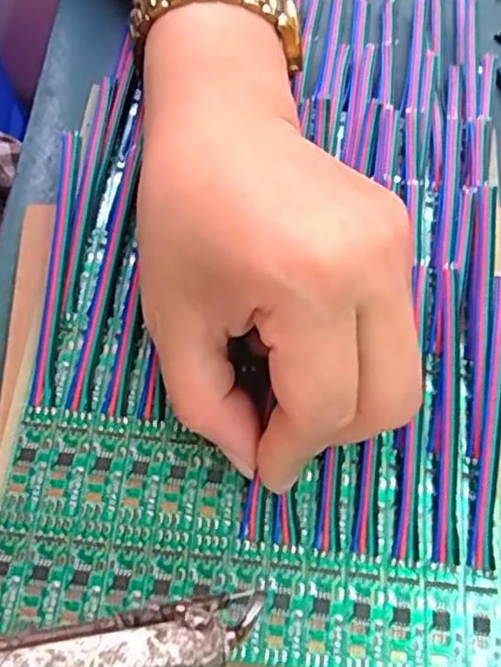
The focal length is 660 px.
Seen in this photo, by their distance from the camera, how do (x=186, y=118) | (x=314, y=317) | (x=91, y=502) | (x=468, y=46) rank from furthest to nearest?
(x=468, y=46)
(x=91, y=502)
(x=186, y=118)
(x=314, y=317)

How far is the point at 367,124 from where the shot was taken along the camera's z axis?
25.1cm

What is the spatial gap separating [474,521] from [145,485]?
0.105 metres

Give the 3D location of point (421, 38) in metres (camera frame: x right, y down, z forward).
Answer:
(0.075, -0.128, 0.270)

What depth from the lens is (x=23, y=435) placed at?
0.719 ft

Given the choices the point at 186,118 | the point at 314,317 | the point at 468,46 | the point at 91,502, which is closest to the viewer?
the point at 314,317

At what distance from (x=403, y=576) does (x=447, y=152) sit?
0.495ft

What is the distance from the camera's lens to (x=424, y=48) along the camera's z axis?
266mm

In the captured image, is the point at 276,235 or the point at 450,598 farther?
the point at 450,598

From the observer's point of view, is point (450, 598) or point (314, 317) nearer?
point (314, 317)

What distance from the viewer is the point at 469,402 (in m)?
0.229

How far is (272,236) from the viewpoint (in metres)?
0.164

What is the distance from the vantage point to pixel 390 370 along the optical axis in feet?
0.591

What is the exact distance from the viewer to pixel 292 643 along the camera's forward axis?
20.6 centimetres

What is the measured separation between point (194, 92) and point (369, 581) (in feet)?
0.522

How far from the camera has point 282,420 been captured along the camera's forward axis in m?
0.183

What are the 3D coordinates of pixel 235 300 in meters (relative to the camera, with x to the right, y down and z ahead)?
(-0.004, -0.009, 0.175)

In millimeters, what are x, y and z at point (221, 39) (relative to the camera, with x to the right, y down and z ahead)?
(-10, -97, 204)

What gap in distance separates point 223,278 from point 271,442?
5.2 centimetres

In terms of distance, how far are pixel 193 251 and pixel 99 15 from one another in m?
0.161

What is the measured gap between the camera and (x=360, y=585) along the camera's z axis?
21.2cm

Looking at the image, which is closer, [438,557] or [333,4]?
[438,557]

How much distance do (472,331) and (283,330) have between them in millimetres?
96
